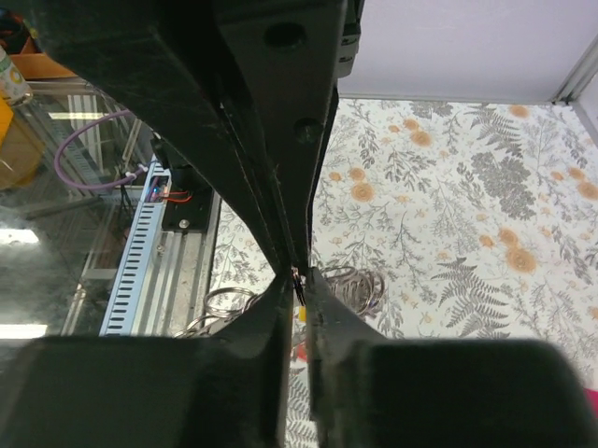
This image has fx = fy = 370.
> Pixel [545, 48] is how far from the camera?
72.7 cm
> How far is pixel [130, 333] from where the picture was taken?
47.7 cm
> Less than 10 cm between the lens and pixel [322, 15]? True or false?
True
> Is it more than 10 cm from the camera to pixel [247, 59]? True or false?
False
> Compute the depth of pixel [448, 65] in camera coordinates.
76.2 cm
